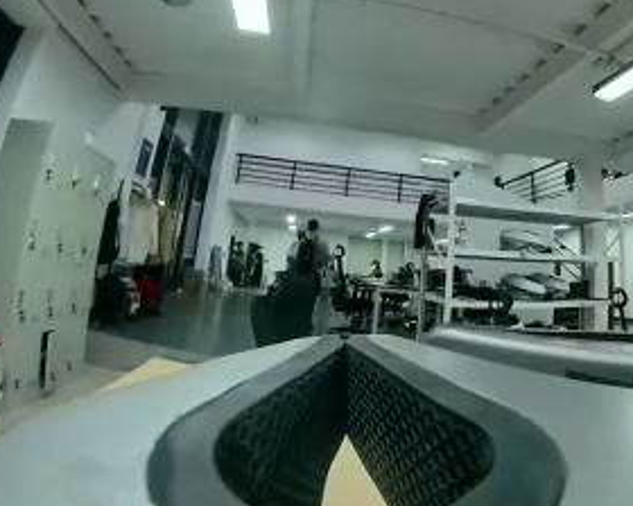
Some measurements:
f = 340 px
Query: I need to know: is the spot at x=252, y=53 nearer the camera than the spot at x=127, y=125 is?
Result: yes
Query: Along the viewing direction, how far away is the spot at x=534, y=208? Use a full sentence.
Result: The distance from the camera to the spot at x=534, y=208 is 2.63m.
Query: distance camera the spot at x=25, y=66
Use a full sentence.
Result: Relative to the camera, the spot at x=25, y=66 sits at a depth of 1.76m.
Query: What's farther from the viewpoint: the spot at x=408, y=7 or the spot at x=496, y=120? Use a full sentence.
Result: When the spot at x=408, y=7 and the spot at x=496, y=120 are compared by camera distance, the farther is the spot at x=496, y=120.
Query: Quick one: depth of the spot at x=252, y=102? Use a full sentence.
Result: Along the camera's viewing axis, the spot at x=252, y=102 is 3.03m out.
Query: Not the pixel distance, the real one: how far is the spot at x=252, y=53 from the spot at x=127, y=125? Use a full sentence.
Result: Measured point to point, the spot at x=252, y=53 and the spot at x=127, y=125 are 1.76m apart.
